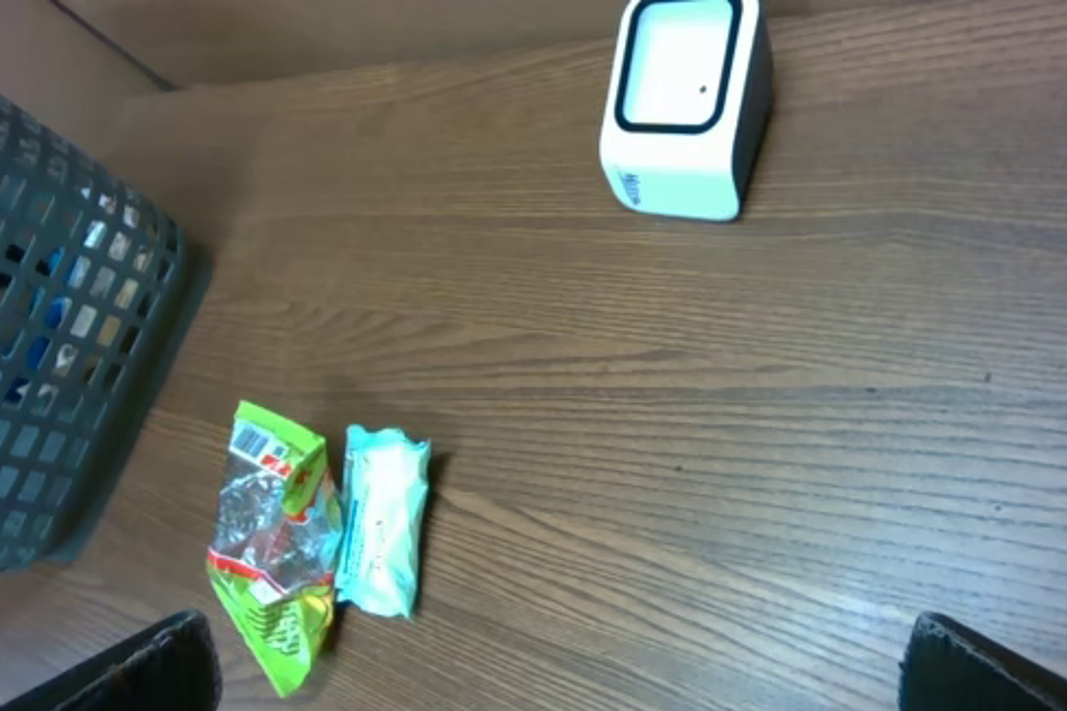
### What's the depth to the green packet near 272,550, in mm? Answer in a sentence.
From the lens, the green packet near 272,550 is about 473 millimeters away.

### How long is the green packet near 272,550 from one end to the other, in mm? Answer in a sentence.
The overall length of the green packet near 272,550 works out to 175 millimeters.

